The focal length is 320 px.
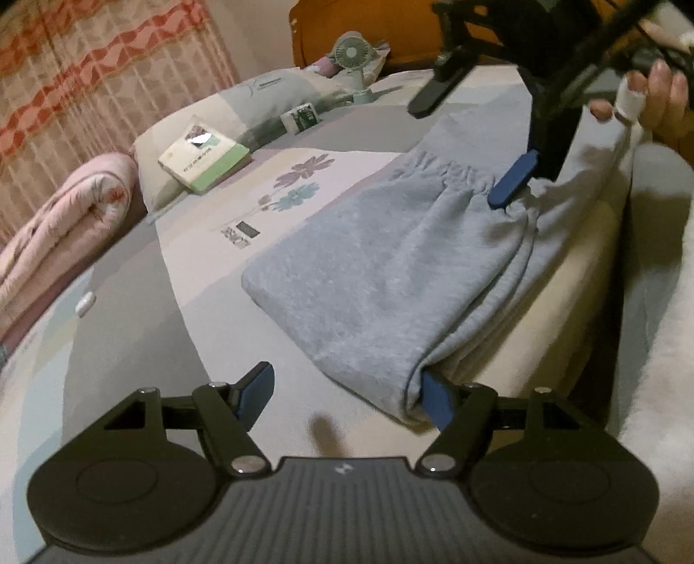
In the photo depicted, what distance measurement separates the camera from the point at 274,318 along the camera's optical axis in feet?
0.782

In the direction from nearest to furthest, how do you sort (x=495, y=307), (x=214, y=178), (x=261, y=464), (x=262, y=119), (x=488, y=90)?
(x=261, y=464) < (x=495, y=307) < (x=488, y=90) < (x=214, y=178) < (x=262, y=119)

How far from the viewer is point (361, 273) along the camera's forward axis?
0.232m

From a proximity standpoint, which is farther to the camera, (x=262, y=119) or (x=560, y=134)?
(x=262, y=119)

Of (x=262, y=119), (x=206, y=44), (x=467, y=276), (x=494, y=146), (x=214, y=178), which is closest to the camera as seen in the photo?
(x=467, y=276)

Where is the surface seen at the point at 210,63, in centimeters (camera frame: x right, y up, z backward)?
(-103.8, 179.7, -190.3)

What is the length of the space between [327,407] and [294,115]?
75.9cm

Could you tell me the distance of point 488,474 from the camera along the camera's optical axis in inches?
2.11

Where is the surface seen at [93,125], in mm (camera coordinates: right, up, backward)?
(-1809, 1214, -1567)

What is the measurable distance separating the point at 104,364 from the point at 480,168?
48.9 centimetres

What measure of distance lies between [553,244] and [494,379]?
0.353 ft

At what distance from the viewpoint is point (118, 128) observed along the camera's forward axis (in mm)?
1713

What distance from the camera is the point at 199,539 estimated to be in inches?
1.47

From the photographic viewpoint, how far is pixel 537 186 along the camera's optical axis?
9.08 inches

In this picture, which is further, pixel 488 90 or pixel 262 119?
pixel 262 119

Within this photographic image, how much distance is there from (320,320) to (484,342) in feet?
0.340

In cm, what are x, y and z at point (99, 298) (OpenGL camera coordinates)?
(-46.7, -1.1, -49.3)

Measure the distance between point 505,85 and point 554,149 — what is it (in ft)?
1.745

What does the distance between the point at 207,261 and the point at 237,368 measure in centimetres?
20.9

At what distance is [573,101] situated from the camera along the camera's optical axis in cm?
13.5

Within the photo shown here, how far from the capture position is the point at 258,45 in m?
2.022

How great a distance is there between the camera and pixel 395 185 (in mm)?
265

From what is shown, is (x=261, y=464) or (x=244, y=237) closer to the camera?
(x=261, y=464)
